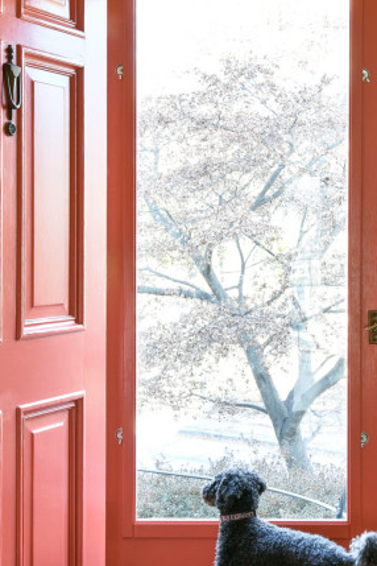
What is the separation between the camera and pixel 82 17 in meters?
2.72

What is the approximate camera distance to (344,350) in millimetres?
2957

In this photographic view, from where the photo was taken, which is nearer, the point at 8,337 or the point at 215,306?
the point at 8,337

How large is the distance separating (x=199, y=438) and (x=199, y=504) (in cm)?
22

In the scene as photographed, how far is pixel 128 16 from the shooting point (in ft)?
9.65

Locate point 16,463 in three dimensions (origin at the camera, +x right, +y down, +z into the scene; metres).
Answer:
(-0.47, 0.50, 2.54)

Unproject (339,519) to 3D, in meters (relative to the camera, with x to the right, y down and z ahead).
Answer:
(0.50, 0.78, 2.99)

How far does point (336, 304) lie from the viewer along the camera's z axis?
9.66ft

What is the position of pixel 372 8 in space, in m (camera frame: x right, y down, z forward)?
(0.61, -0.90, 2.88)

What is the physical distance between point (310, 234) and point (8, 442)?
115 cm

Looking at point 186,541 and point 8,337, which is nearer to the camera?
point 8,337

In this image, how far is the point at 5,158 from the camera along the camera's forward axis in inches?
96.8

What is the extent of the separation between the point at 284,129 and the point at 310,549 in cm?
131

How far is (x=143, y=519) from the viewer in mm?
3028

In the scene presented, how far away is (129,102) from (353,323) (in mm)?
1040

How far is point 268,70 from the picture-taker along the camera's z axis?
2.92 metres

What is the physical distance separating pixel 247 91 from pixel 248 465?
124 cm

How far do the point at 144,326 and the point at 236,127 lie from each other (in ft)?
2.39

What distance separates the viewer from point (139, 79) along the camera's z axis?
117 inches

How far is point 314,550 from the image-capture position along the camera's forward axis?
2567 mm

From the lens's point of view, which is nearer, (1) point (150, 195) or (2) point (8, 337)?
(2) point (8, 337)
